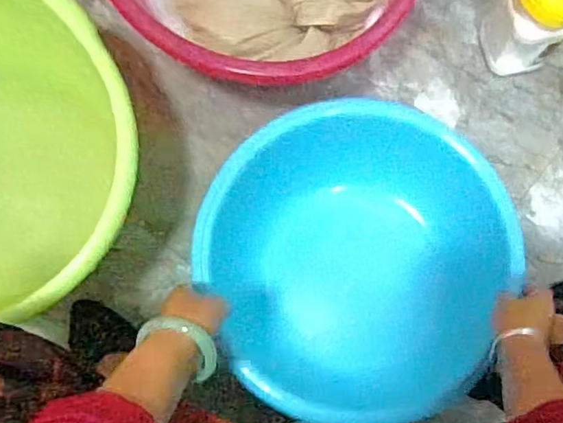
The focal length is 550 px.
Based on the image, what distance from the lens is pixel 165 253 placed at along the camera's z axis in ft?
2.451

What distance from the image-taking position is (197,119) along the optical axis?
78.4cm

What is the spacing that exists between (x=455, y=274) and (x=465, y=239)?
0.045m

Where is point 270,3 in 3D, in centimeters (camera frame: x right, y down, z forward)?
(-0.5, -23.9, 71.2)

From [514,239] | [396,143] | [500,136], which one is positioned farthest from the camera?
[500,136]

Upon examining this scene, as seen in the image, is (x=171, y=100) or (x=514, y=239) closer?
(x=514, y=239)

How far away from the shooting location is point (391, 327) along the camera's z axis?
67.0 cm

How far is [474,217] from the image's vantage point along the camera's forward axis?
0.630 metres

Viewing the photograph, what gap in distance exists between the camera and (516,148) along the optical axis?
76.0cm

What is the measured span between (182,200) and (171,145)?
2.85 inches

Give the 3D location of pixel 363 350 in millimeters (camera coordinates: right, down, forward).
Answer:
(105, 177, 671)

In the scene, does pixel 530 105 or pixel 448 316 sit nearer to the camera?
pixel 448 316

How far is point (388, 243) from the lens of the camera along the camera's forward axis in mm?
681

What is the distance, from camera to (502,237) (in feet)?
2.000

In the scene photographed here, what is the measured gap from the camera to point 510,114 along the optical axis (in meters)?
0.770

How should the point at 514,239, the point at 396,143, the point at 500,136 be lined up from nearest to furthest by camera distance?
1. the point at 514,239
2. the point at 396,143
3. the point at 500,136

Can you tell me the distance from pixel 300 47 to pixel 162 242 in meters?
0.297

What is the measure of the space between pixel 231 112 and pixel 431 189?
0.302m

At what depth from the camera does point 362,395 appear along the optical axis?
0.650m

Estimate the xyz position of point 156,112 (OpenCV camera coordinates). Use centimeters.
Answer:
(-15.2, -11.9, 78.2)

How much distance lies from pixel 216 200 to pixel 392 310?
0.825 ft

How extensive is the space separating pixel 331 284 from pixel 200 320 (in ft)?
0.829

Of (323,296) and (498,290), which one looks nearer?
(498,290)
